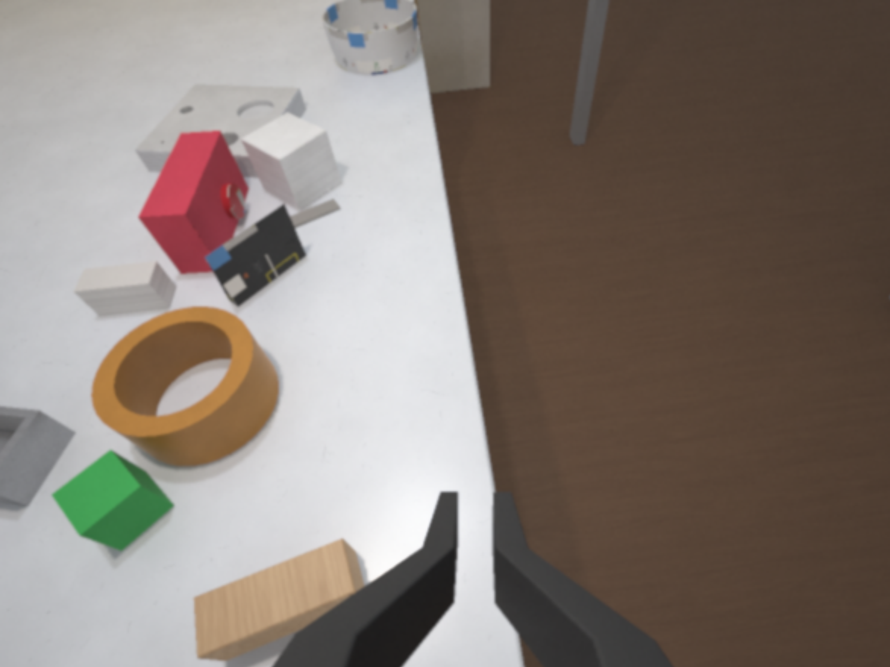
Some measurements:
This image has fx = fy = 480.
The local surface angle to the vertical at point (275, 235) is 0 deg.
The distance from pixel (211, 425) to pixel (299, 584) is 11.8 centimeters.
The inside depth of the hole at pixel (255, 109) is 0.6 centimeters.
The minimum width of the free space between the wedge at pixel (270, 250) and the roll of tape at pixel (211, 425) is 4.0 centimeters.
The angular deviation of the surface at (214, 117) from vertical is 90 deg.
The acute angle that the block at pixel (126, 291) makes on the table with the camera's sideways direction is 5 deg.
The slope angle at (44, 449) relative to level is 90 deg.
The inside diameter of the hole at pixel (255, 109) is 4.2 centimeters.
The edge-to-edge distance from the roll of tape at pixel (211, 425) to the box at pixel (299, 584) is 9.5 centimeters.
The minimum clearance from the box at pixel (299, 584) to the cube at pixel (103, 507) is 7.6 centimeters.
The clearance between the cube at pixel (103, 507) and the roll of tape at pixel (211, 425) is 1.0 centimeters.
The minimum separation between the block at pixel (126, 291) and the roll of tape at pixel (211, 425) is 6.0 centimeters.
